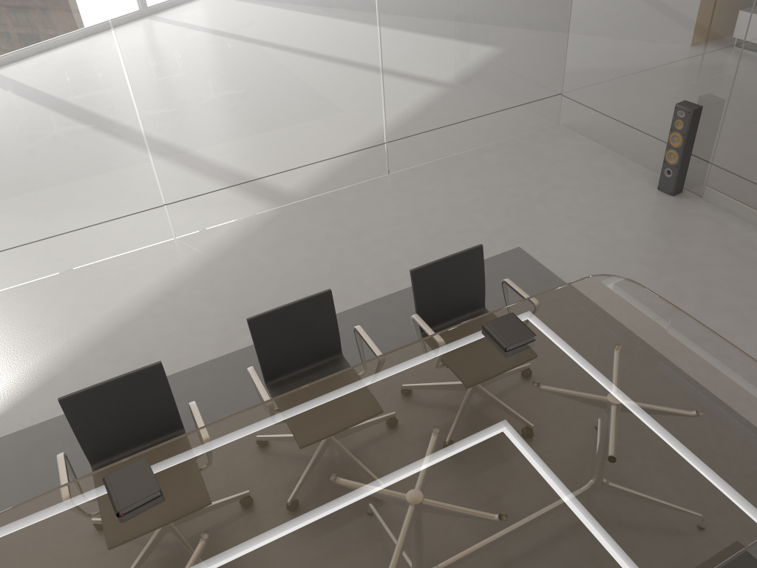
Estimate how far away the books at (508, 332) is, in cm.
288.2
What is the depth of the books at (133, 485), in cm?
235.4
